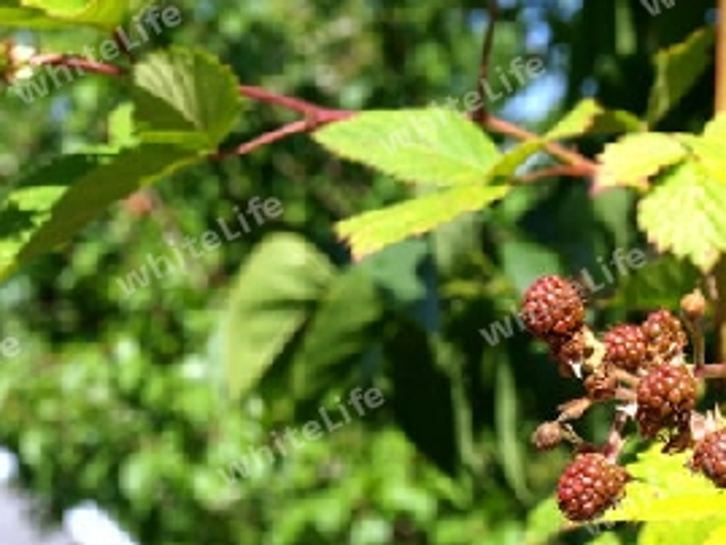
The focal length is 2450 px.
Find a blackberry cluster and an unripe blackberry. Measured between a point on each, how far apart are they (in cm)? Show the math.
Blackberry cluster: at (646, 395), depth ≈ 48.7 cm
Unripe blackberry: at (665, 400), depth ≈ 48.6 cm
Offset in the image plane ≈ 0.4 cm
Depth offset = 48.7 - 48.6 = 0.1 cm
Distance = √(offset in the image plane² + depth offset²) = √(0.4² + 0.1²) = 0.4 cm
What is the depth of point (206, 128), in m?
0.63
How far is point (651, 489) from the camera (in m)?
0.56
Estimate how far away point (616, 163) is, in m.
0.62
